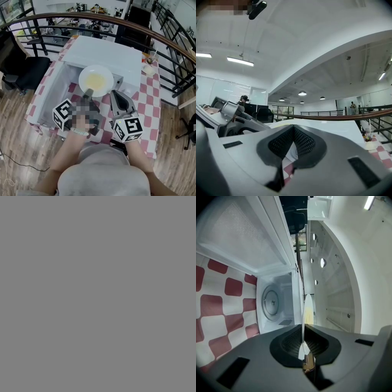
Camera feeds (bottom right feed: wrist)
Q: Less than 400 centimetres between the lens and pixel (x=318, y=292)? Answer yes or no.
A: No.
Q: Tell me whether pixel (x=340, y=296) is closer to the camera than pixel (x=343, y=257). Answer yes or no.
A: No.
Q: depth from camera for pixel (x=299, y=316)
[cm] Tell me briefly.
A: From the lens, pixel (x=299, y=316) is about 22.7 centimetres away.
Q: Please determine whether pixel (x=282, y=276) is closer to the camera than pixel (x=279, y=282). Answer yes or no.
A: Yes.
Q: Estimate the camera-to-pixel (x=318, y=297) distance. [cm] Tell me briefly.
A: Pixel (x=318, y=297) appears at a camera distance of 548.0 centimetres.
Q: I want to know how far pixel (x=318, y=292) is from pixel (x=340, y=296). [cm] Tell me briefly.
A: The actual distance between pixel (x=318, y=292) and pixel (x=340, y=296) is close to 251.9 centimetres.
